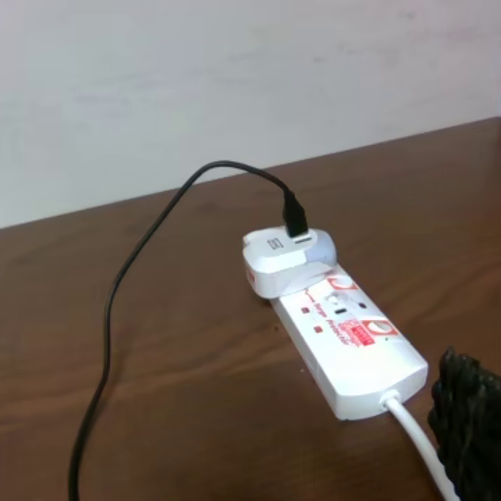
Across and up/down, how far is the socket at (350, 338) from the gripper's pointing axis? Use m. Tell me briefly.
Move the gripper 0.101 metres right and 0.110 metres down.
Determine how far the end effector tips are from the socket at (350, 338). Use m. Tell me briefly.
0.233 metres from the fingertips.
